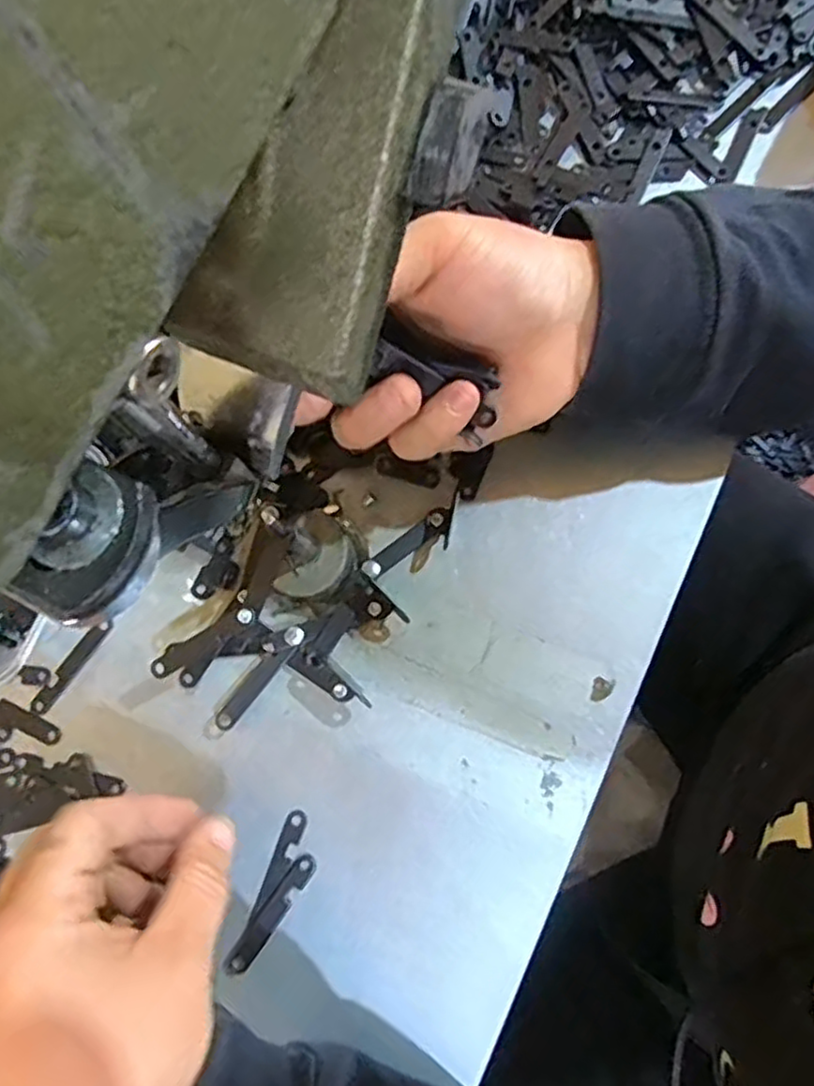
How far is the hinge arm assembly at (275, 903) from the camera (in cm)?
28.5
